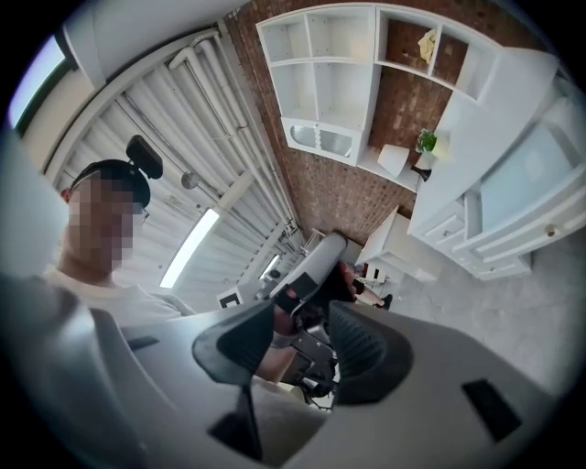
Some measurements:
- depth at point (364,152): 101.8 centimeters
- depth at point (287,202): 289.9 centimeters
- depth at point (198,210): 170.1 centimeters
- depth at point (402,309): 146.6 centimeters
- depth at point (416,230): 66.8 centimeters
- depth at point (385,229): 149.0 centimeters
